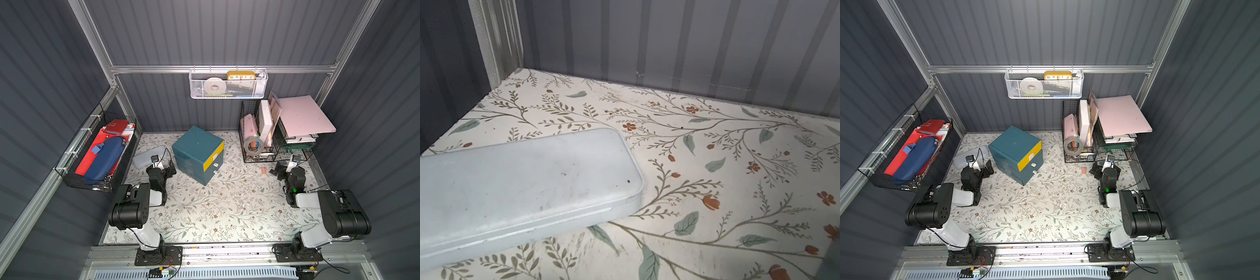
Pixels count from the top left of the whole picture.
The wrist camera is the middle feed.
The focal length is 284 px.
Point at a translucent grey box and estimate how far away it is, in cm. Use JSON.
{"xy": [493, 198], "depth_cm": 20.8}
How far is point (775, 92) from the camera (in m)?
0.42
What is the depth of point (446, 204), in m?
0.20
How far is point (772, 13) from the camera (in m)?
0.36
